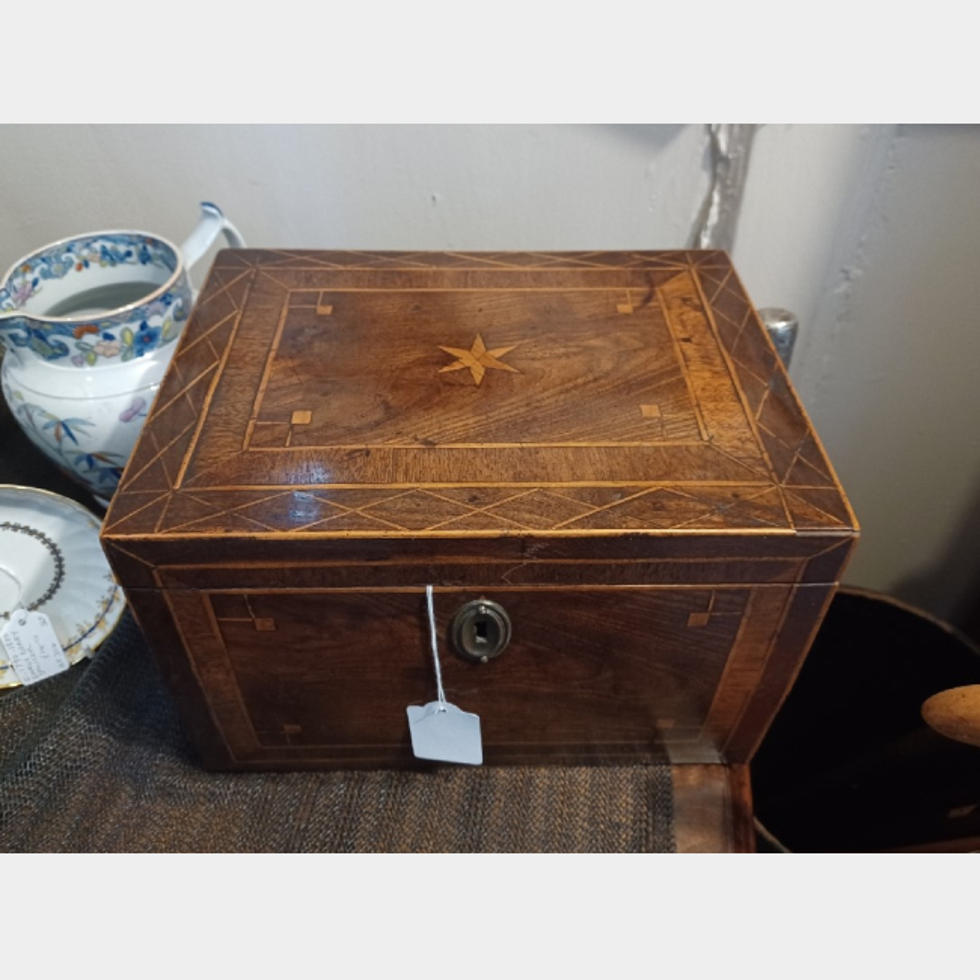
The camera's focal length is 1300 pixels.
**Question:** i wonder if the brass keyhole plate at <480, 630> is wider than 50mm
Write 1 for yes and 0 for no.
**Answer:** 0

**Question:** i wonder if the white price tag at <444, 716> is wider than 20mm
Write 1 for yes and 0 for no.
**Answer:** 1

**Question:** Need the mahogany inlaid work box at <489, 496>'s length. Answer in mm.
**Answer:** 307mm

